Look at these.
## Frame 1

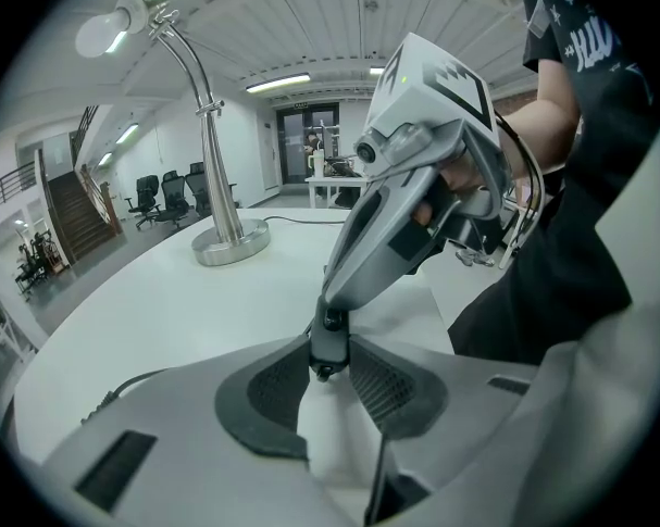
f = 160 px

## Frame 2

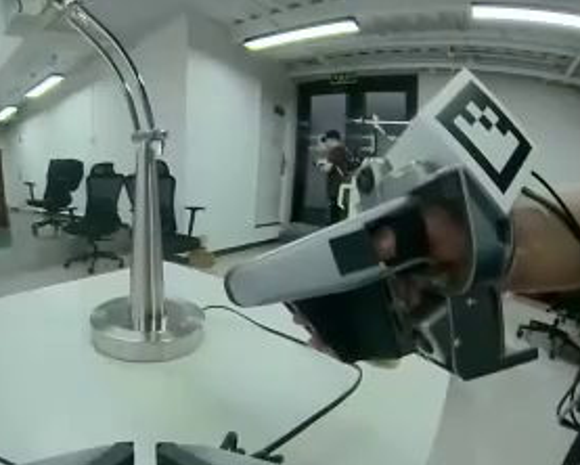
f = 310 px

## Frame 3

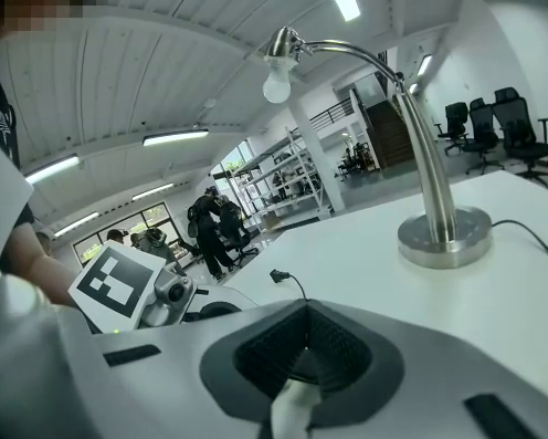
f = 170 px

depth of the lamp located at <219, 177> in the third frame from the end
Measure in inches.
8.6 inches
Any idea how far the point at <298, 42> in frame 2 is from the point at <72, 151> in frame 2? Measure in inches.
127.3 inches
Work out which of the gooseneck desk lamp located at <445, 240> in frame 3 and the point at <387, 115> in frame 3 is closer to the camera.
the gooseneck desk lamp located at <445, 240> in frame 3
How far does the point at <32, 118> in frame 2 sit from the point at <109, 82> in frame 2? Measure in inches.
56.2 inches
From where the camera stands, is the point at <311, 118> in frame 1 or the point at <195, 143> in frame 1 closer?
the point at <195, 143> in frame 1
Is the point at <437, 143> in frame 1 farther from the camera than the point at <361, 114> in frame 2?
no
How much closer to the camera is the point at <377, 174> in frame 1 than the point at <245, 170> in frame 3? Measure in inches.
158.9 inches
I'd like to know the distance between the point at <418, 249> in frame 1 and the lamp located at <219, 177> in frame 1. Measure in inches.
11.7 inches
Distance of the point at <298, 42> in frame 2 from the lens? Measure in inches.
156.9 inches
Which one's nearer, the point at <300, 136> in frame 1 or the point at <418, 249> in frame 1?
the point at <418, 249> in frame 1
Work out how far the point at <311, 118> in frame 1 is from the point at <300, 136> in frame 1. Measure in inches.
21.7 inches
